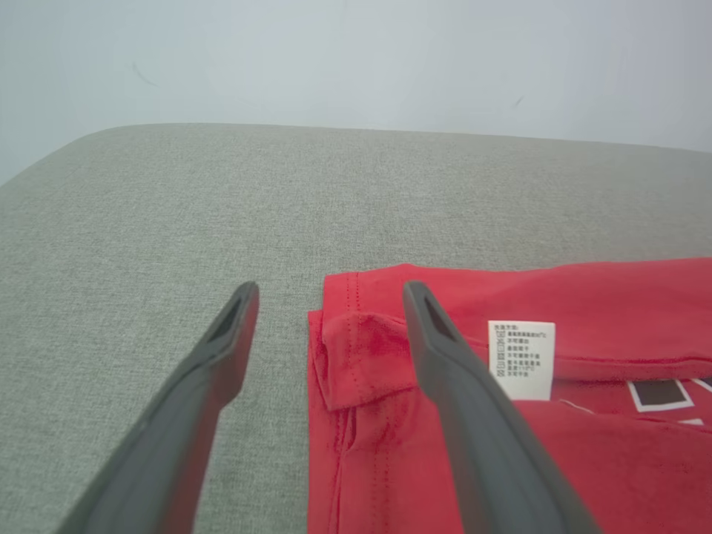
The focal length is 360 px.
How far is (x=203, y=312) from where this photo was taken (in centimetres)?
18.4

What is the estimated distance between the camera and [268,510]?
0.417 ft

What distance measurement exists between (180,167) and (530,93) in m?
0.533

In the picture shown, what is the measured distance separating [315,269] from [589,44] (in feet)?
1.921

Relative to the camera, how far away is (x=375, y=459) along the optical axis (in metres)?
0.135

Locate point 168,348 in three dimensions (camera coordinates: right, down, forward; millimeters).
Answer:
(-92, 40, 168)

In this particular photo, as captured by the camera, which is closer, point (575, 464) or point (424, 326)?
point (424, 326)

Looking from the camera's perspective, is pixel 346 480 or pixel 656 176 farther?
pixel 656 176

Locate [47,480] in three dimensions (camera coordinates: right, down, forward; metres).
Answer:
(-0.123, 0.085, 0.124)

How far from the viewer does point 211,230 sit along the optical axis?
0.234 meters

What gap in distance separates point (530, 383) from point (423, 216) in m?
0.138

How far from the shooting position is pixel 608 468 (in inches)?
5.43

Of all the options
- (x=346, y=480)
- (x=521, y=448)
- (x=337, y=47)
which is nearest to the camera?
(x=521, y=448)

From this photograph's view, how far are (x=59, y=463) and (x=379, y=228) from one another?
0.207 metres

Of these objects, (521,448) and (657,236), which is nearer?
(521,448)

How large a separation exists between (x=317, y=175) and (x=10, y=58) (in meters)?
0.608

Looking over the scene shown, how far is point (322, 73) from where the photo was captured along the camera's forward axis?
55.4 centimetres

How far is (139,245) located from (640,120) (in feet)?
2.428

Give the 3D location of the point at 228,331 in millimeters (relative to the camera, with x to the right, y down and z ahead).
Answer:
(-31, 16, 84)

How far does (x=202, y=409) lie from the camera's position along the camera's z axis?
68mm

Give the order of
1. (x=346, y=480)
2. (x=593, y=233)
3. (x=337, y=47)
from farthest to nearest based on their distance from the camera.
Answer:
(x=337, y=47), (x=593, y=233), (x=346, y=480)

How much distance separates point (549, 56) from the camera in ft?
1.798

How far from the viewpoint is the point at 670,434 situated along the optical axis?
14.6cm
